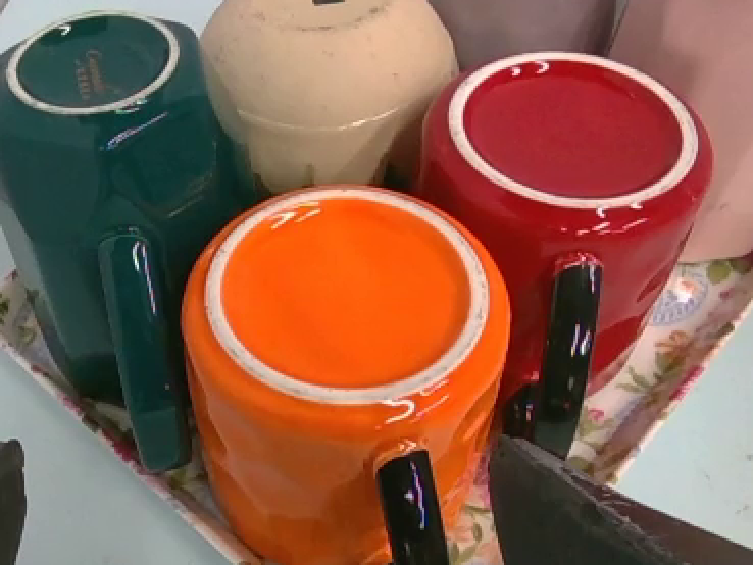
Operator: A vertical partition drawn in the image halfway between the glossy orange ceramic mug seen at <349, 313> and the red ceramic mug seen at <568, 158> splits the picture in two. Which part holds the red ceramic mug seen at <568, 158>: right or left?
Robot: right
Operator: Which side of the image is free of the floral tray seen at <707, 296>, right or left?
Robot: left
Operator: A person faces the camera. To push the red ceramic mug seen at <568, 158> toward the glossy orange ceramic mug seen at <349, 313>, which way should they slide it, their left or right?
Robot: right
